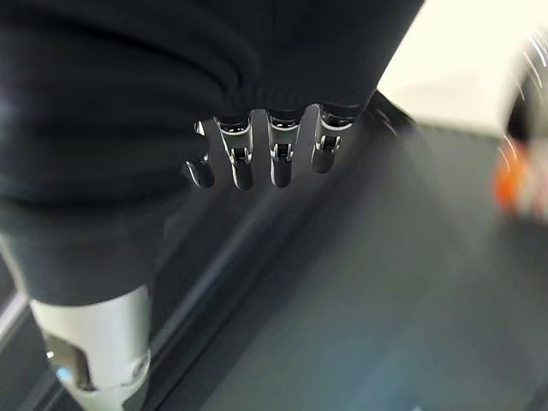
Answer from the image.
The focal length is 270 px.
The z-distance from the camera to point (246,26) is 4.9 centimeters.
Point (147,302) appears at a camera distance of 7.3 centimeters.
Looking through the camera, point (356,331) is about 41.4 centimeters away.
